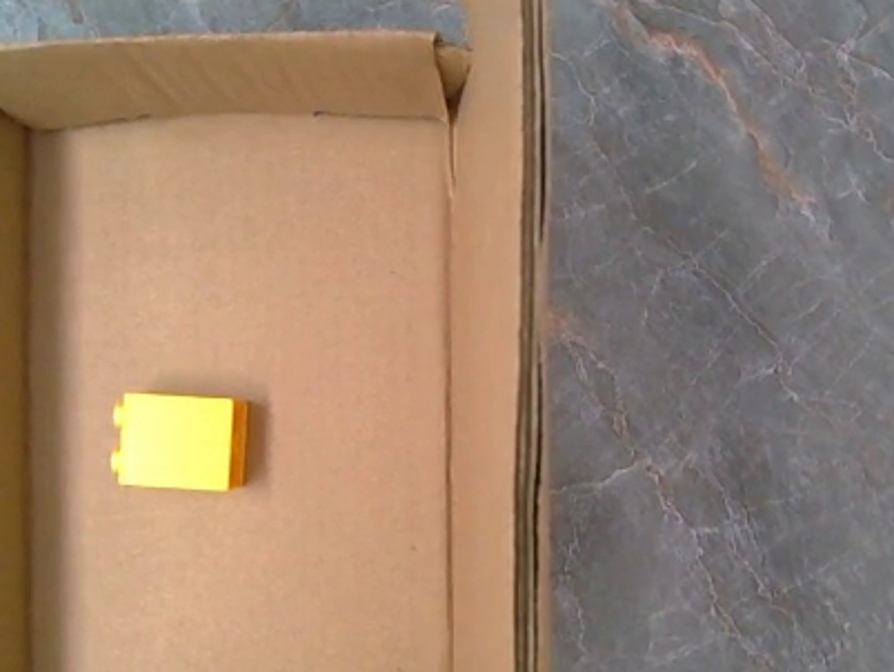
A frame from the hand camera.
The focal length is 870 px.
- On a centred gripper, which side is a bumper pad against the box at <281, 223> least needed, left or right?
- right
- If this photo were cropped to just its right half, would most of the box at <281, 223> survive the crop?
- no
